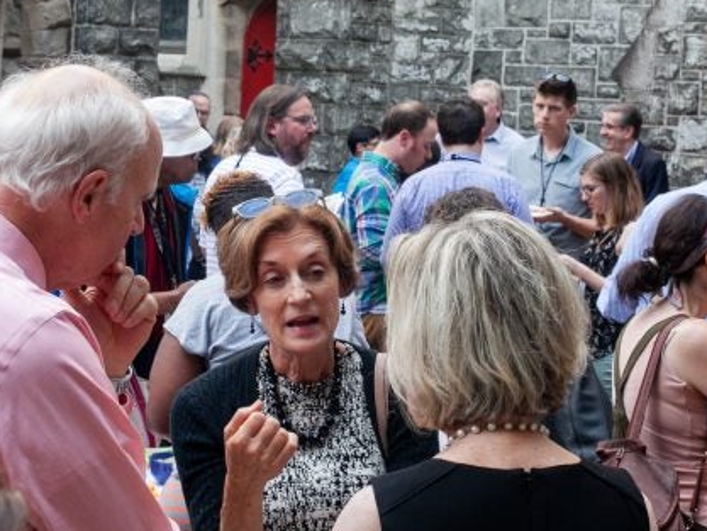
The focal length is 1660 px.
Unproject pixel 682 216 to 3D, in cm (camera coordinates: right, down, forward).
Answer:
(97, -15, 494)

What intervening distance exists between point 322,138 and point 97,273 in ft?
52.5

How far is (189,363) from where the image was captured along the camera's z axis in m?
4.74

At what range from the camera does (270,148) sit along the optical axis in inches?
296

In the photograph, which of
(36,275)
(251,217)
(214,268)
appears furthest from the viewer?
(214,268)

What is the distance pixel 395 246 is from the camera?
3.32 metres

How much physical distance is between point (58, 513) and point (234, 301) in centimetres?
177

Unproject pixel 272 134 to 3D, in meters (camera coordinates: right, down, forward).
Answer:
(-0.37, -0.59, 7.52)

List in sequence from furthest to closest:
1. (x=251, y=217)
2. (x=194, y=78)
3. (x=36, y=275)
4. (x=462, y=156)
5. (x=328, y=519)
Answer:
(x=194, y=78), (x=462, y=156), (x=251, y=217), (x=328, y=519), (x=36, y=275)

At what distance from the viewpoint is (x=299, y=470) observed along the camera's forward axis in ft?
11.9

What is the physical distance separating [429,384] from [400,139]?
562cm

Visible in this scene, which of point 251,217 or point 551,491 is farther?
point 251,217

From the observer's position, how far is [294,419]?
3709 millimetres

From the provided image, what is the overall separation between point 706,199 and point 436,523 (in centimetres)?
264

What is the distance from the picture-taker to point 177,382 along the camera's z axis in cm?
469

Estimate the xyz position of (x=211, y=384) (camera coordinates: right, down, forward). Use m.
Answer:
(-0.32, 0.27, 3.74)

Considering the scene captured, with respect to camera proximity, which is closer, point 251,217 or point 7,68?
point 251,217

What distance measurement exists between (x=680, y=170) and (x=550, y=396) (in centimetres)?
1065

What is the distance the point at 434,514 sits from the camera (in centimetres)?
263

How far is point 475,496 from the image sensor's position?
266 centimetres

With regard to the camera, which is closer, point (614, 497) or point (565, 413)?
point (614, 497)

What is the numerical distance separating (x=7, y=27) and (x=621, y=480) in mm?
17015

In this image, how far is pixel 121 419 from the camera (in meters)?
2.49
